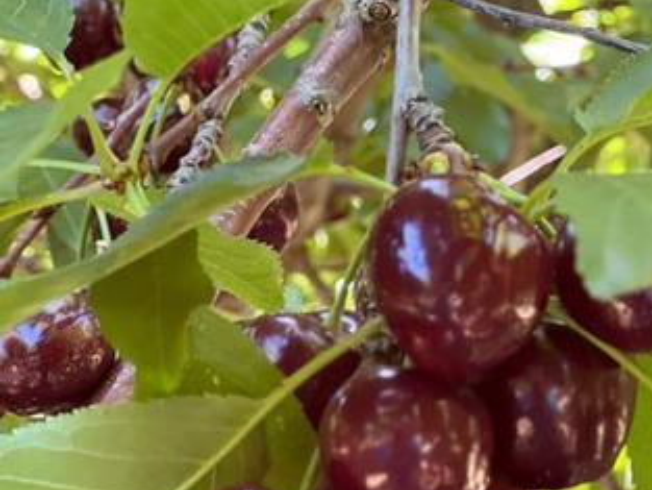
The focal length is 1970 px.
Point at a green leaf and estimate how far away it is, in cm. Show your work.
Pixel: (153, 311)
Opposite edges: (138, 395), (182, 234)
Apparent span = √((182 - 138)² + (395 - 234)²) = 167 px
Real span ≈ 2.6 cm
Depth = focal length × real span / apparent span = 1970 × 2.6 / 167 = 30.7 cm
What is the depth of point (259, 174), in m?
0.288
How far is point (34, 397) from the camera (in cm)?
36.7
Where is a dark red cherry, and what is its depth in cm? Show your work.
Pixel: (457, 274)
Opposite edges: (423, 178), (490, 368)
Apparent span = √((490 - 423)² + (368 - 178)²) = 201 px
Real span ≈ 3.0 cm
Depth = focal length × real span / apparent span = 1970 × 3.0 / 201 = 29.4 cm
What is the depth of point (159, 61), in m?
0.324
